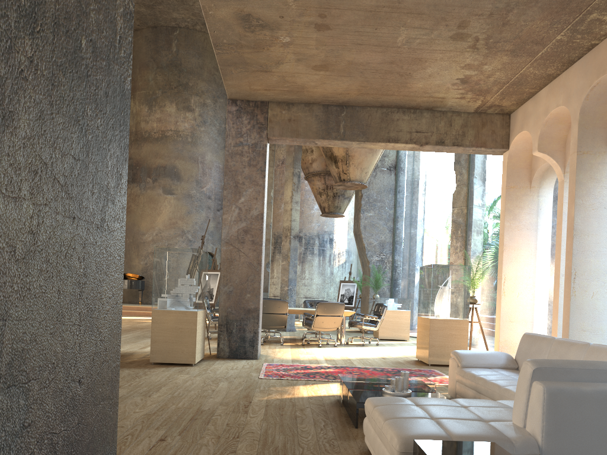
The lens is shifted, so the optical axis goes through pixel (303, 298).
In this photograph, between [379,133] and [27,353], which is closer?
[27,353]

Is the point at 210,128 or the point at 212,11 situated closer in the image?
the point at 212,11

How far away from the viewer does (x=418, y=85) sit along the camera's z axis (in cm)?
694

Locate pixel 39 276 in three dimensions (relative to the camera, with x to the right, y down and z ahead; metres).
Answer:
(-0.40, -0.03, 0.78)

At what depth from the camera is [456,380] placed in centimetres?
510

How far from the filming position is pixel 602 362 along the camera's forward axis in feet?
8.68

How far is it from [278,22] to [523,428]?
4.76m

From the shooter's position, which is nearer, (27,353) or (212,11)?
(27,353)

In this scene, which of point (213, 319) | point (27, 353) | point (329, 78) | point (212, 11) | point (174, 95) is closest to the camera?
point (27, 353)

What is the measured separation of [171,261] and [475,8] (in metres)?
42.1

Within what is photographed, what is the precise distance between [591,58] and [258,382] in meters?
5.16

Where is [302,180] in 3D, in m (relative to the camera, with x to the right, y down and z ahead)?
(-0.06, -4.78, 21.17)

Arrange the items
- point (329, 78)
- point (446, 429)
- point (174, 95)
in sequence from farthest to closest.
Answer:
point (174, 95), point (329, 78), point (446, 429)

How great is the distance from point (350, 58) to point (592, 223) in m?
3.43

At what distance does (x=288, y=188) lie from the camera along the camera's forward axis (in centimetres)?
1391

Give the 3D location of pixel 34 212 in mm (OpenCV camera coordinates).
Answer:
(-393, -124, 762)

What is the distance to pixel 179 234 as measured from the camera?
21.1m

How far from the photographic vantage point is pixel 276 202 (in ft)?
70.2

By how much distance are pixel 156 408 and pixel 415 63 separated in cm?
496

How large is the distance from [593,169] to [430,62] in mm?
2274

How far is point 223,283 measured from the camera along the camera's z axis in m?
7.74

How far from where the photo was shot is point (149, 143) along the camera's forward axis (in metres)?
21.1

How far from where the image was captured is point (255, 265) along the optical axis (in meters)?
7.76
